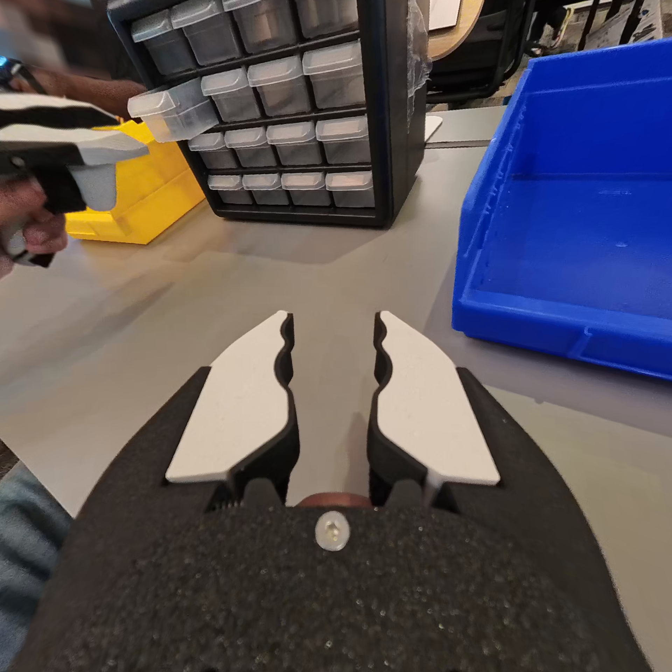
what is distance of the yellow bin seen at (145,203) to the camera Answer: 0.396 m.
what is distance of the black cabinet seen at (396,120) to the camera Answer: 0.261 m.
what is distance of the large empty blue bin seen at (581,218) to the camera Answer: 0.264 m.
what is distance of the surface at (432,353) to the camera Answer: 0.099 m.
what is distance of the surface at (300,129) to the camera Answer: 0.277 m.
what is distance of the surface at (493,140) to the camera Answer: 0.174 m.
